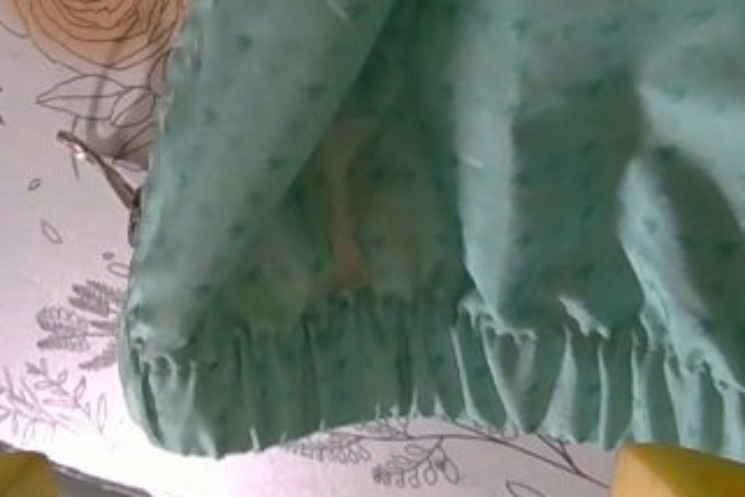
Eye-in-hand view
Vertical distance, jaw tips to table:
46 mm
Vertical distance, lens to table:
109 mm
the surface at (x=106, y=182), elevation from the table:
0 mm
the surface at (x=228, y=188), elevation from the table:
30 mm
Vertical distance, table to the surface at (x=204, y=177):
30 mm
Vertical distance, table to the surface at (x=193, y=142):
30 mm
